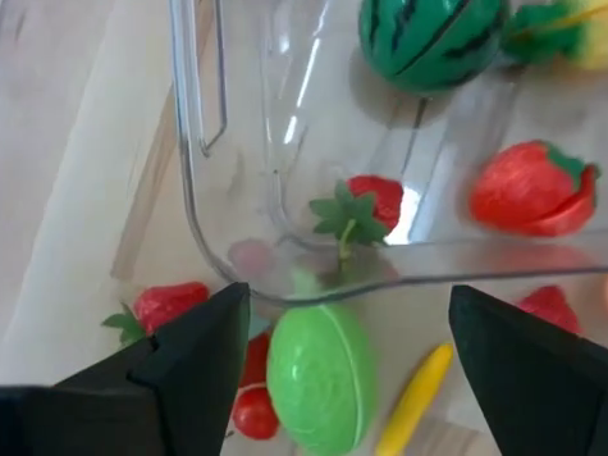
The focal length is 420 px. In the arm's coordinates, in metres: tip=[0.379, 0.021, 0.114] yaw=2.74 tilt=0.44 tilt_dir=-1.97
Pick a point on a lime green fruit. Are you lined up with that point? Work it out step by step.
Lime green fruit: pixel (320, 378)
Going straight down, the gripper lands at: (334, 285)
Gap right in the picture ≈ -0.008 m
Gap up in the picture ≈ -0.038 m
Picture right, in the arm's axes = (cos(yaw), sin(yaw)) = (cos(2.74), sin(2.74)) = (-0.920, 0.391)
Picture up, in the arm's axes = (-sin(yaw), cos(yaw)) = (-0.391, -0.920)
Move = gap right × picture right + gap up × picture up = -0.008 × (-0.920, 0.391) + (-0.038) × (-0.391, -0.920) = (0.022, 0.032) m
Goal = tip + move = (0.379, 0.021) + (0.022, 0.032) = (0.401, 0.053) m
Length of the move = √(0.022² + 0.032²) = 0.039 m
Lined up (within 0.02 m)? 0.039 ≥ 0.02, so no
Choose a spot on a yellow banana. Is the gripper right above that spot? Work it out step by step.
Yellow banana: pixel (414, 399)
Going straight down, the gripper lands at: (334, 285)
Gap right in the picture ≈ 0.039 m
Gap up in the picture ≈ -0.057 m
Picture right, in the arm's axes = (cos(yaw), sin(yaw)) = (cos(2.74), sin(2.74)) = (-0.920, 0.391)
Picture up, in the arm's axes = (-sin(yaw), cos(yaw)) = (-0.391, -0.920)
Move = gap right × picture right + gap up × picture up = 0.039 × (-0.920, 0.391) + (-0.057) × (-0.391, -0.920) = (-0.014, 0.068) m
Goal = tip + move = (0.379, 0.021) + (-0.014, 0.068) = (0.365, 0.089) m
Length of the move = √((-0.014)² + 0.068²) = 0.069 m
Lined up (within 0.02 m)? 0.069 ≥ 0.02, so no
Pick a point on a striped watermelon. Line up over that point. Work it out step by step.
Striped watermelon: pixel (430, 32)
Going straight down, the gripper lands at: (334, 285)
Gap right in the picture ≈ 0.035 m
Gap up in the picture ≈ 0.099 m
Picture right, in the arm's axes = (cos(yaw), sin(yaw)) = (cos(2.74), sin(2.74)) = (-0.920, 0.391)
Picture up, in the arm's axes = (-sin(yaw), cos(yaw)) = (-0.391, -0.920)
Move = gap right × picture right + gap up × picture up = 0.035 × (-0.920, 0.391) + 0.099 × (-0.391, -0.920) = (-0.071, -0.077) m
Goal = tip + move = (0.379, 0.021) + (-0.071, -0.077) = (0.308, -0.056) m
Length of the move = √((-0.071)² + (-0.077)²) = 0.105 m
Lined up before the move (within 0.02 m)? 0.105 ≥ 0.02, so no
